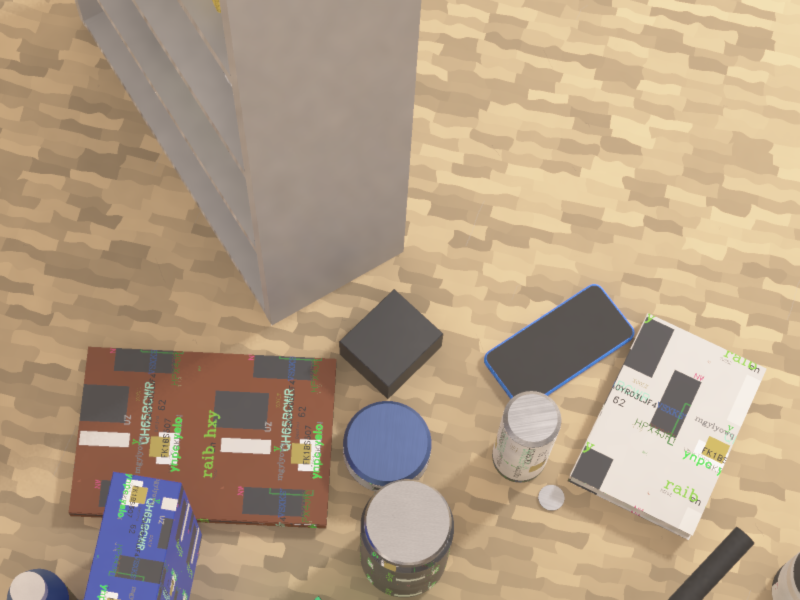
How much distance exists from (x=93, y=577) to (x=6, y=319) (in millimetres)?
386

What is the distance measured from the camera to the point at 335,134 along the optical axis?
133.6cm

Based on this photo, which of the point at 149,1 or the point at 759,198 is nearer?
the point at 149,1

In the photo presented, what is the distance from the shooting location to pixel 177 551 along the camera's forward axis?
1415 millimetres

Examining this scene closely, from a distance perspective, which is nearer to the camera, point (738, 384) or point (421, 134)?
point (738, 384)

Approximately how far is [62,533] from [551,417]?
0.481 meters

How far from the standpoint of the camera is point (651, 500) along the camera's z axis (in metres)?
1.565

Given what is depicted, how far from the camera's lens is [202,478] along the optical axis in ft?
5.150

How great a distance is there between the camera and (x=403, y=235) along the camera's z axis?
1.631 meters

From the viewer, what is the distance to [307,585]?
1548 mm

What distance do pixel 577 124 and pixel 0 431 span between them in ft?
2.202

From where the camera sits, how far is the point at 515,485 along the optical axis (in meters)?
1.588

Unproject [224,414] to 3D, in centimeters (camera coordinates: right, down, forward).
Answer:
(-17.1, 11.2, 159.3)

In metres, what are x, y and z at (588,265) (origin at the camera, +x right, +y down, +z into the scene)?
(0.193, -0.035, 1.673)

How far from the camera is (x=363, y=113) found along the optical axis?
1.331m

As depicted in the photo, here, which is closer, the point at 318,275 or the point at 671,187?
the point at 318,275

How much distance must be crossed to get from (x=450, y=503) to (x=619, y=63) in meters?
0.520
